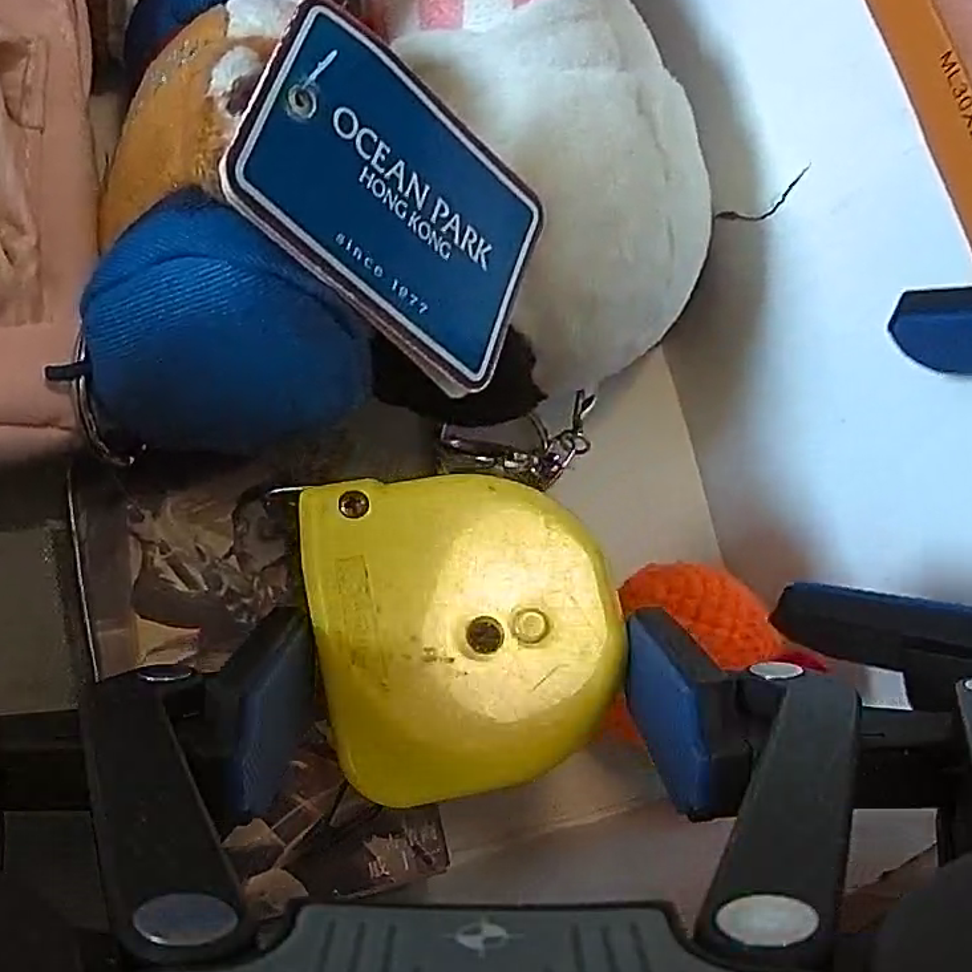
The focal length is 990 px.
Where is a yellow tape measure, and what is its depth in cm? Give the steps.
Location: (464, 612)
Opposite edges: (439, 477), (497, 787)
Apparent size = √((497 − 439)² + (787 − 477)²) = 315 px
Physical size ≈ 4.9 cm
Distance from the camera = focal length × physical size ÷ apparent size = 990 × 4.9 ÷ 315 = 15.4 cm
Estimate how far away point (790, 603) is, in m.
0.15
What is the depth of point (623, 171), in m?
0.18
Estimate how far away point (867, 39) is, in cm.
18.4
